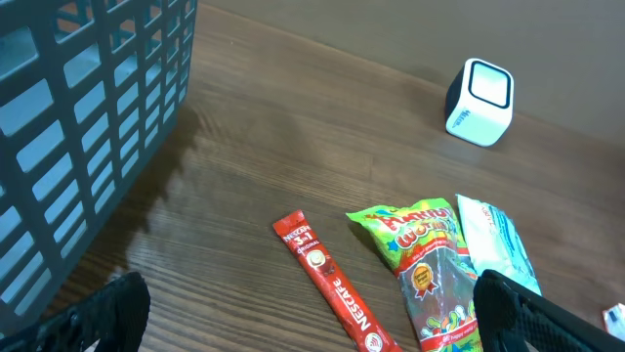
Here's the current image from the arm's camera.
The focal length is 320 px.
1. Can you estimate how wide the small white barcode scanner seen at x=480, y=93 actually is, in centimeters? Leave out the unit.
11
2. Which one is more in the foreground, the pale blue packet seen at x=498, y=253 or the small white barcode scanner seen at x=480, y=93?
pale blue packet
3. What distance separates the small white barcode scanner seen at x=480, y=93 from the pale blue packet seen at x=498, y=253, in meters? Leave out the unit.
0.27
